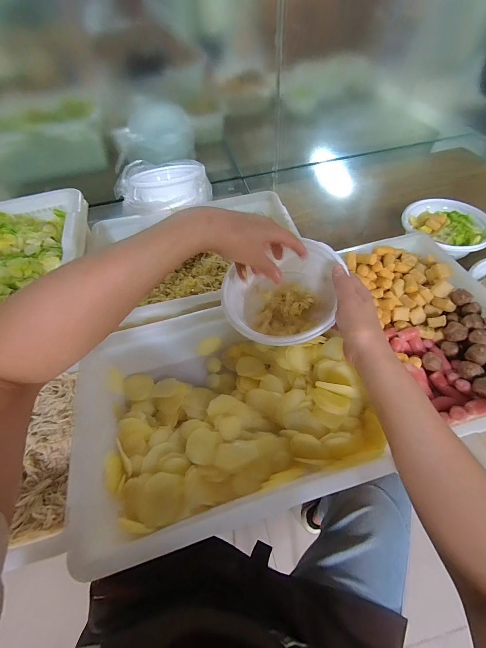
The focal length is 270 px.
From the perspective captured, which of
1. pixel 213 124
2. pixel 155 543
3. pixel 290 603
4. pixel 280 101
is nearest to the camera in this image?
pixel 155 543

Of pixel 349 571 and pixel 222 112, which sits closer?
pixel 349 571

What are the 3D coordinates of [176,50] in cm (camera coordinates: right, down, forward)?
(-31.9, -131.9, 131.6)

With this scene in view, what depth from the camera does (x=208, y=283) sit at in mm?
481

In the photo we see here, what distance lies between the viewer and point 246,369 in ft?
1.439

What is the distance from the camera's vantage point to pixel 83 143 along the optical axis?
2.956ft

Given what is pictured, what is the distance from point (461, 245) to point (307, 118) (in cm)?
87.9

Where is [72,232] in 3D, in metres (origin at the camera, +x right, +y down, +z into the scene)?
(-0.294, -0.157, 0.469)

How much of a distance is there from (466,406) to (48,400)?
2.033ft

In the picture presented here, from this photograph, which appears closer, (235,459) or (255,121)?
(235,459)

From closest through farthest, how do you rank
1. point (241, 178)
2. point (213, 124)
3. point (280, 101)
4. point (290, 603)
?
point (290, 603), point (241, 178), point (213, 124), point (280, 101)

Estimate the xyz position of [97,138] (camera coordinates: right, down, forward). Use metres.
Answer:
(-0.485, -0.617, 0.908)

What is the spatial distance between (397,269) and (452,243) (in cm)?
17.3

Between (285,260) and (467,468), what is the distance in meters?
0.319

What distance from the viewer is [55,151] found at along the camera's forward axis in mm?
917

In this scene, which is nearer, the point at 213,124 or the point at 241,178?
the point at 241,178

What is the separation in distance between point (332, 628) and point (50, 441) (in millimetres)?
510

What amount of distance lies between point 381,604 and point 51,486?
0.531m

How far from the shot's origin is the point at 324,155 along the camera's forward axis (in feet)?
3.780

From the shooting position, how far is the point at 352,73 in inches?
42.67

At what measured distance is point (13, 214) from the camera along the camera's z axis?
575mm

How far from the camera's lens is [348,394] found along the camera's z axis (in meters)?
0.386

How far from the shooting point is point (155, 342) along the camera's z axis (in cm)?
43.8
